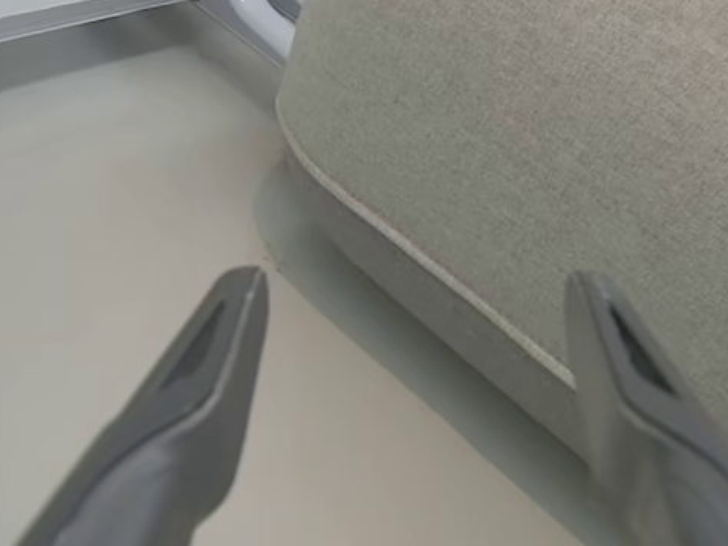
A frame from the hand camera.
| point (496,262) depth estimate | 0.406 meters |
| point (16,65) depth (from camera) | 0.634 meters |
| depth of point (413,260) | 0.451 meters |
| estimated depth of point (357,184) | 0.449 meters |
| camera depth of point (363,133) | 0.430 meters |
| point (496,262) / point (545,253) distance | 0.033 meters |
